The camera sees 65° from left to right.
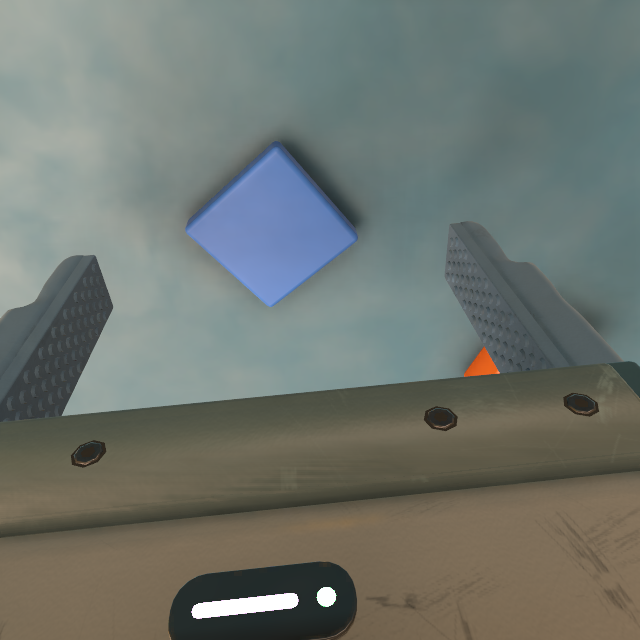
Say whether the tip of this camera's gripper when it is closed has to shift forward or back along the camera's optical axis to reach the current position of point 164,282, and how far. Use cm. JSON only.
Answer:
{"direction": "forward", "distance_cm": 3.8}

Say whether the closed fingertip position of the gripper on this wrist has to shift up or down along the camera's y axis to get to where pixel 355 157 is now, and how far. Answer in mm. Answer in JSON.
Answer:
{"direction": "up", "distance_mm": 40}

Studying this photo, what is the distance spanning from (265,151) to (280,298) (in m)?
0.06

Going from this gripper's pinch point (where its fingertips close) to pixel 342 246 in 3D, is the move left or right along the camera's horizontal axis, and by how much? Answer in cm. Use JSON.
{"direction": "right", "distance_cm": 2.2}

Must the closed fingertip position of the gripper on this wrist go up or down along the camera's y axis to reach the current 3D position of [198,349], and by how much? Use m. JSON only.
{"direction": "down", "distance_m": 0.031}

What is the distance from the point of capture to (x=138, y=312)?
0.21 m

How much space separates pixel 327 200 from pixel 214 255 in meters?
0.05

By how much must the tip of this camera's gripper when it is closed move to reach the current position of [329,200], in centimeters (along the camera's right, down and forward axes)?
(1.7, -2.6, 2.0)

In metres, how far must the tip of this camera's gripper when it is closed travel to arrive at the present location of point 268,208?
0.03

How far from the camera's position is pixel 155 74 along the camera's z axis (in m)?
0.16

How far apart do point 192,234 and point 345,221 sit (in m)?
0.06

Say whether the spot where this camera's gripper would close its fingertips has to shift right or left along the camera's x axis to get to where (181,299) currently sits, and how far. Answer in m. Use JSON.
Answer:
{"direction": "left", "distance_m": 0.043}

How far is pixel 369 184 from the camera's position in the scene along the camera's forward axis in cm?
18.5

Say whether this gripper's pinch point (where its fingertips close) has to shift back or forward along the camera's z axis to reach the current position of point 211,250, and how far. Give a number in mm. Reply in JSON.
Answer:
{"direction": "forward", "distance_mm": 21}

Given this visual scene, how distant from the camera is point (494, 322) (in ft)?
0.42

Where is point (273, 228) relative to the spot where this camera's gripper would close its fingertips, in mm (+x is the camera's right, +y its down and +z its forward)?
(-3, -15, 18)

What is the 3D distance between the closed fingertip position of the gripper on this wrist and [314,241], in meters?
0.03

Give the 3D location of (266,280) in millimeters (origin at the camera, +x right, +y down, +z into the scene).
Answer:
(-21, -15, 192)

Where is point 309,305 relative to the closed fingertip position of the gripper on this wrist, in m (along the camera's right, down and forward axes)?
(0.009, 0.011, 0.050)

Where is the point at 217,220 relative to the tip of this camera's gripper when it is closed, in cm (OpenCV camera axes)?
(-2.3, -1.8, 1.5)
